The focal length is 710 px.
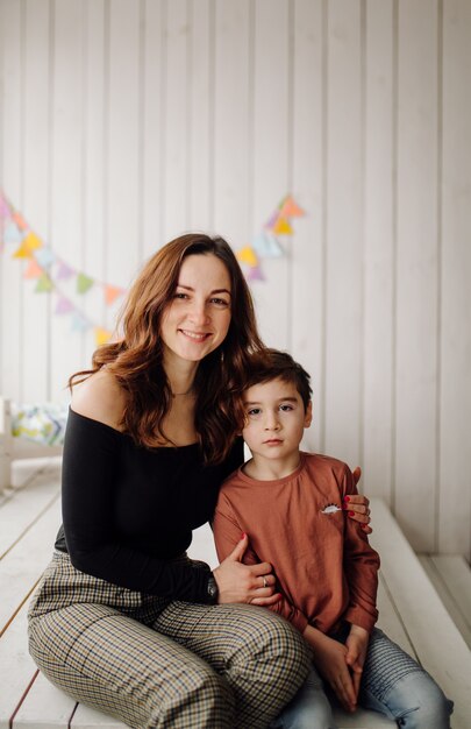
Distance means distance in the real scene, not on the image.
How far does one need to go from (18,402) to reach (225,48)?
5.93 feet

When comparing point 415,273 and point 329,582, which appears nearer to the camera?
point 329,582

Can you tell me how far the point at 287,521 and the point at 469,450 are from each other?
6.20ft

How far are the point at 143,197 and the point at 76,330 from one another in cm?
66

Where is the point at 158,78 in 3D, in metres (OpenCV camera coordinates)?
(-0.33, -1.24, 3.05)

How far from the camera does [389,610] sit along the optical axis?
1894 mm

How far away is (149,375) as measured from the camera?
1450mm

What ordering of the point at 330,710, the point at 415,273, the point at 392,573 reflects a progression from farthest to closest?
the point at 415,273, the point at 392,573, the point at 330,710

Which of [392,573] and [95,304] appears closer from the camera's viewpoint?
[392,573]

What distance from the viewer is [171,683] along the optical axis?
1.12m

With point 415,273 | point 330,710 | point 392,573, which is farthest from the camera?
point 415,273

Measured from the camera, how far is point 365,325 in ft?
9.97

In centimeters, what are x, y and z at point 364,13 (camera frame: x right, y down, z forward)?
(54, -148, 297)

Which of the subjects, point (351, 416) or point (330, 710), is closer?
point (330, 710)

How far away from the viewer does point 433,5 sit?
2.94 metres

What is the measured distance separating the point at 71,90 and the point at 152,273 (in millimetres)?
2045

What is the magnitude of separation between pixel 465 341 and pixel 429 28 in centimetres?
132

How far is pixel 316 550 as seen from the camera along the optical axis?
53.8 inches

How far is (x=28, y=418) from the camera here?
2.96m

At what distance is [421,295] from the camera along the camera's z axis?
300 centimetres

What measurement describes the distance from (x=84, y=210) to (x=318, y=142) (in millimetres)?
1062

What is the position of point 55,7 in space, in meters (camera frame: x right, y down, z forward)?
(-0.79, -1.55, 3.07)

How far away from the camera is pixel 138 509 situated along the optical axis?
1366mm
